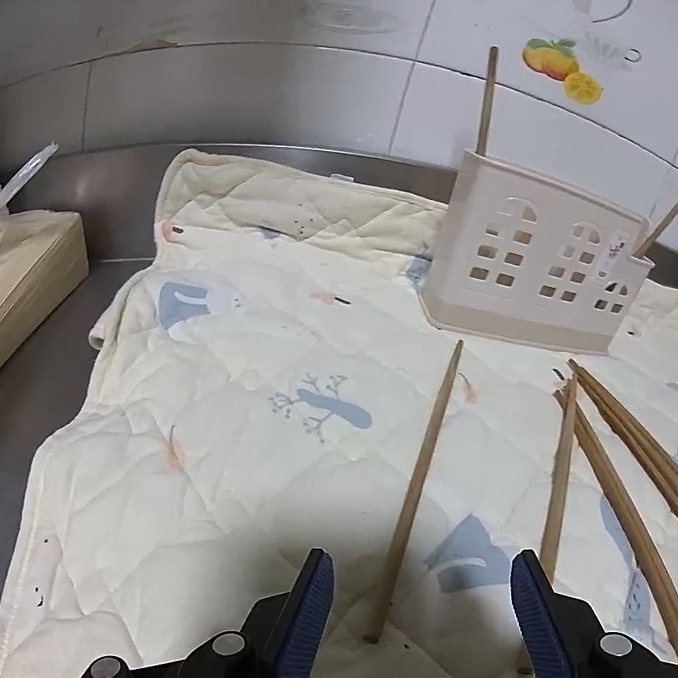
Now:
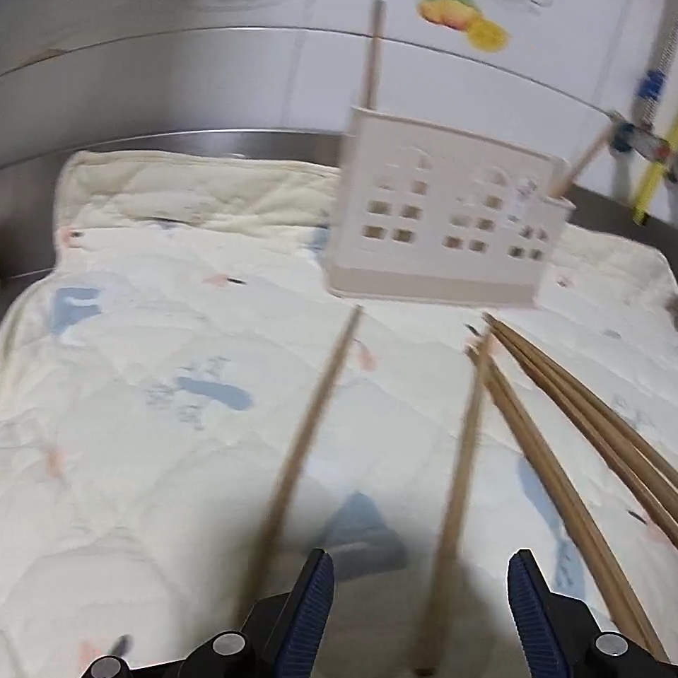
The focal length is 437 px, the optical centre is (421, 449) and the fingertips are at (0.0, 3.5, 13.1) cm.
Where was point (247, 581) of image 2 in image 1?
[378, 588]
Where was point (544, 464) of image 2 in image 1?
[621, 503]
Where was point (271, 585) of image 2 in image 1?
[400, 591]
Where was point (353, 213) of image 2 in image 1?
[461, 253]
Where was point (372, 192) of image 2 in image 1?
[481, 236]
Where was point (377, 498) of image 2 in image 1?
[486, 522]
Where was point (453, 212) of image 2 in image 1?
[551, 263]
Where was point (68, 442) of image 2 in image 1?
[186, 437]
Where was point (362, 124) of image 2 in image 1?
[478, 170]
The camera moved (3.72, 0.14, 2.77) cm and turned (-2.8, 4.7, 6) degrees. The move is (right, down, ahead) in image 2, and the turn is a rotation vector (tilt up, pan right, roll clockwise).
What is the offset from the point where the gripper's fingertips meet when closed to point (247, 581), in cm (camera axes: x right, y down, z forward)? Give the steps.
Same point in image 1: (378, 588)
Lens distortion: too large to triangulate
Estimated depth ≈ 14.6 cm
Right of the camera ≈ -6.4 cm
Down from the camera ≈ 4.8 cm
From the fingertips = (right, down, depth) − fingertips = (-6.4, 4.8, 14.6) − (0.0, 3.5, 13.1) = (-6.4, 1.3, 1.5) cm
Between the fingers? no
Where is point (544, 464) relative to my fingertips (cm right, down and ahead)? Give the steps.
Same point in image 1: (621, 503)
Lens distortion: too large to triangulate
Estimated depth ≈ 22.3 cm
Right of the camera = (x − centre x) × depth ÷ focal length = (544 − 421) × 22.3 ÷ 437 = 6.3 cm
Down from the camera = (y − centre y) × depth ÷ focal length = (464 − 449) × 22.3 ÷ 437 = 0.8 cm
From the fingertips = (right, down, depth) − fingertips = (6.3, 0.8, 22.3) − (0.0, 3.5, 13.1) = (6.3, -2.7, 9.2) cm
Between the fingers? no
